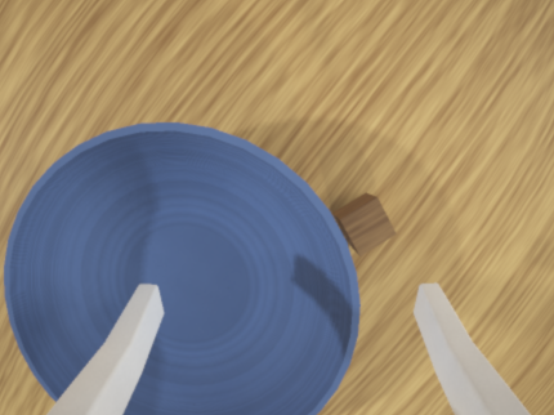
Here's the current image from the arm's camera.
The side of the gripper that the bowl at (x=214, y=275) is on is the left.
The bowl is at a depth of 182 mm.
The axial distance from the jaws to the cube at (x=365, y=223) is 46 mm.
From the fingertips, the distance to point (x=363, y=191) comes to 77 mm.
The side of the gripper that the cube at (x=365, y=223) is on is the right.
The camera sees point (x=322, y=312) at a depth of 165 mm.
The side offset from the fingertips to point (x=322, y=312) works out to 15 mm to the right.
The vertical component of the cube at (x=365, y=223)'s offset from the gripper axis, in the wrist image, is 5 mm up.
